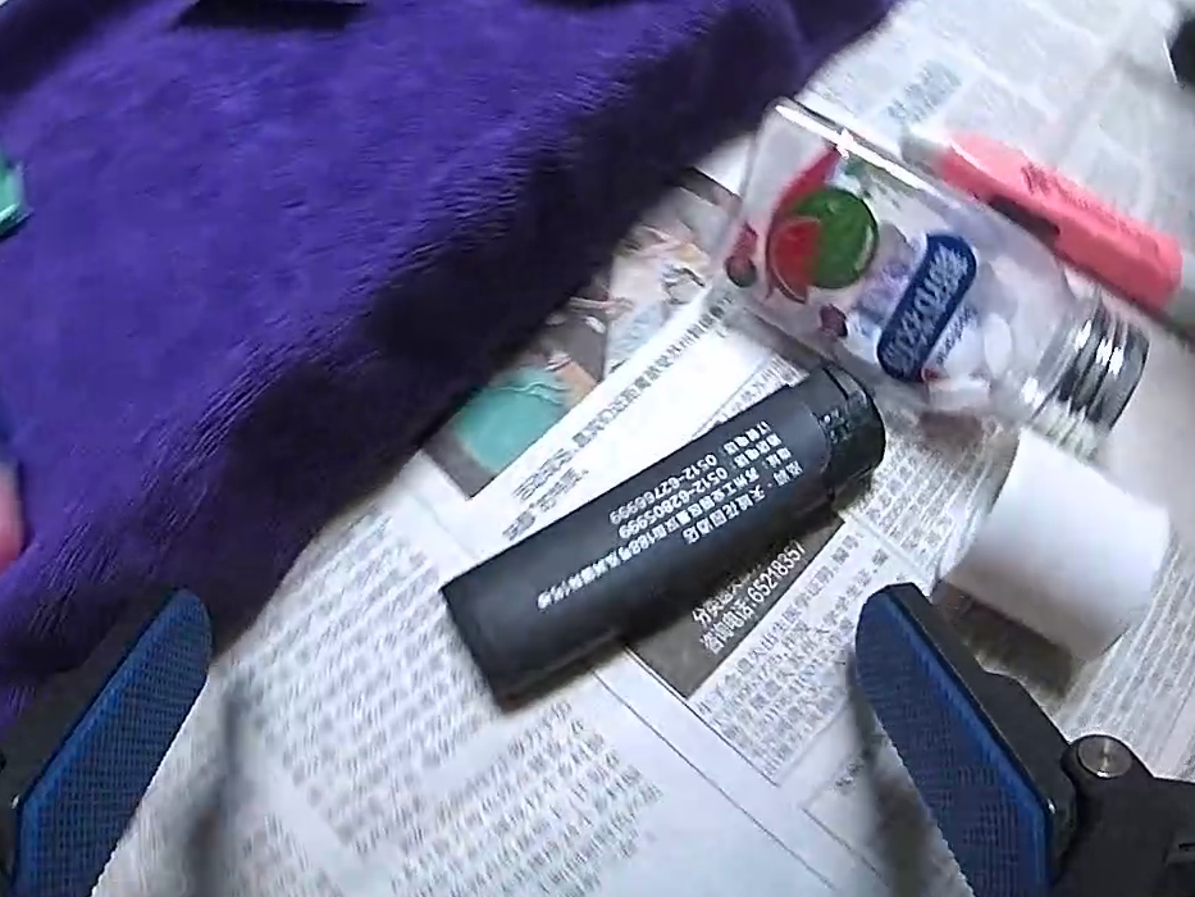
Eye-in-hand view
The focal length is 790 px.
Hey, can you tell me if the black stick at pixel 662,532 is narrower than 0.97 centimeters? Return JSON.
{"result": false}
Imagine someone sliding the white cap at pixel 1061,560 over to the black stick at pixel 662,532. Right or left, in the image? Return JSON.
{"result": "left"}
